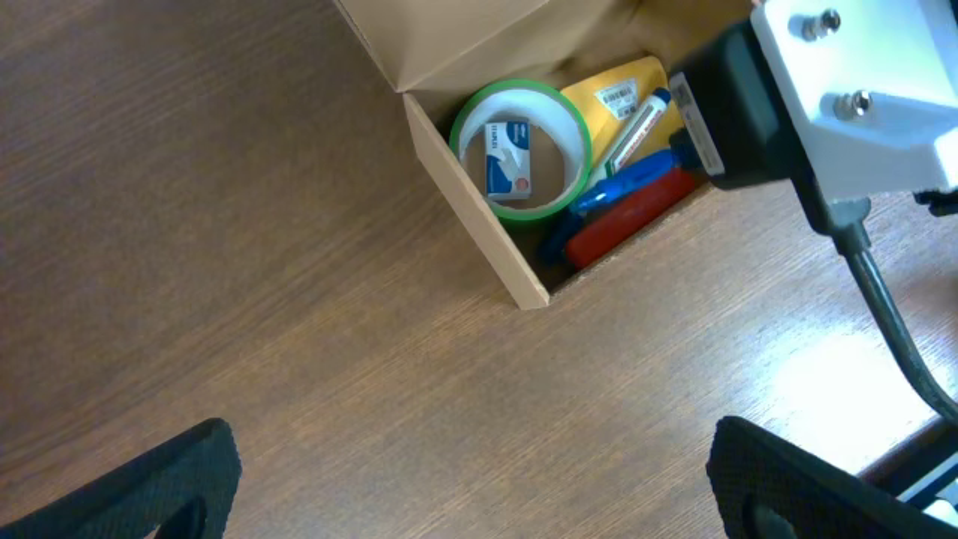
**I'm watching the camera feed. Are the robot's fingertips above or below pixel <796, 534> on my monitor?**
Above.

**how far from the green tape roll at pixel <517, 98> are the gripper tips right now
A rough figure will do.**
10 inches.

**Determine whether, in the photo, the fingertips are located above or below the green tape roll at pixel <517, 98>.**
Below.

